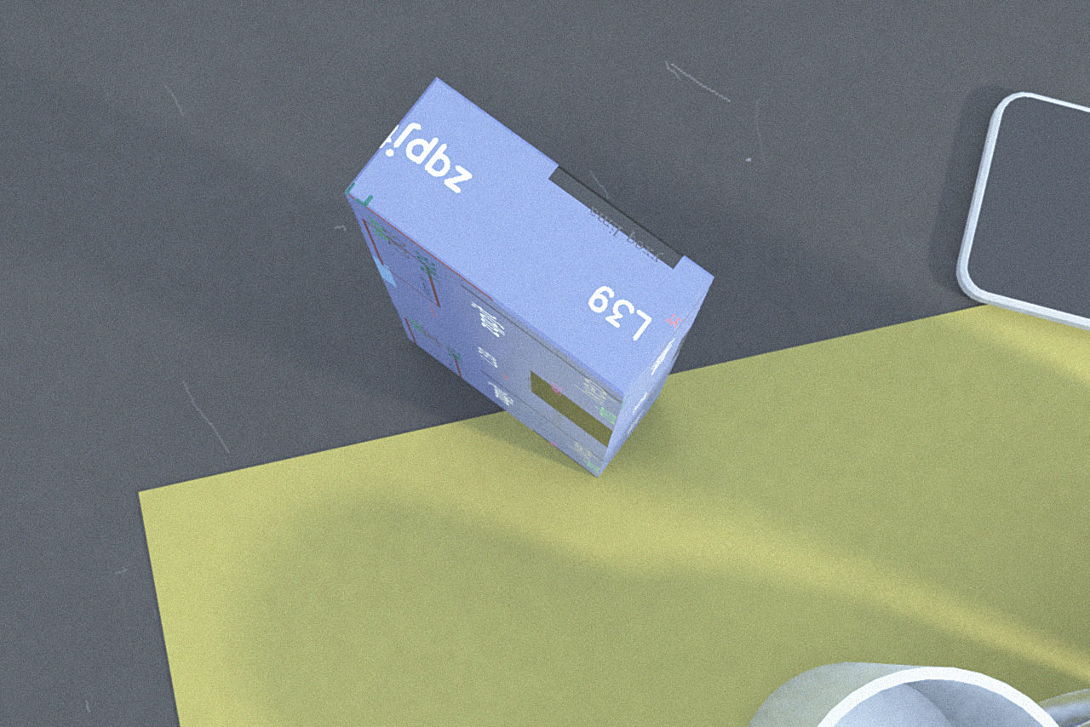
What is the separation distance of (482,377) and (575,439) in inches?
1.52

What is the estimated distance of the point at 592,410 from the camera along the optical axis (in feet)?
1.30

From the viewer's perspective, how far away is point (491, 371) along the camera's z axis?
461mm

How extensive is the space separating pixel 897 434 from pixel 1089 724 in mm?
132

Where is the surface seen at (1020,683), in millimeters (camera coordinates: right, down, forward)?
(155, 104, 509)

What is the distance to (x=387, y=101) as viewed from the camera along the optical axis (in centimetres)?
54.5

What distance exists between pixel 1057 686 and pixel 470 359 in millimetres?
220

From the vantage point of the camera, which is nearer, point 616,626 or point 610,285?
point 610,285

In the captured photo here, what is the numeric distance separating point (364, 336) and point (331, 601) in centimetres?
8.9

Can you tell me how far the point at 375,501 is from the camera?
519 mm

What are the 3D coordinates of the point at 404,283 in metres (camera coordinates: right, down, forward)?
(-0.038, -0.021, 0.423)

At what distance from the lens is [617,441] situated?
0.47 meters

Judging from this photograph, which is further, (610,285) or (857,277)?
(857,277)

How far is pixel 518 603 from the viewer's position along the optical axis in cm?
51.4

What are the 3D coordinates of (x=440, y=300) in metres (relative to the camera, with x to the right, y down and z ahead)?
(-0.027, -0.016, 0.405)

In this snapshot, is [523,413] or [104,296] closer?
[523,413]

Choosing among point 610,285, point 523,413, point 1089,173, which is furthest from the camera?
point 1089,173

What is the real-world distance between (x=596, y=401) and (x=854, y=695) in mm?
103

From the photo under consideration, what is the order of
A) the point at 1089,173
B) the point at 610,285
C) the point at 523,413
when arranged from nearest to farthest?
the point at 610,285 < the point at 523,413 < the point at 1089,173

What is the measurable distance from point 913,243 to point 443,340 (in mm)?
173

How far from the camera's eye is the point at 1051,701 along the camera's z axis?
47.6 centimetres

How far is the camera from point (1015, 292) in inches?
20.62

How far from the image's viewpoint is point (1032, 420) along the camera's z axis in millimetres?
524
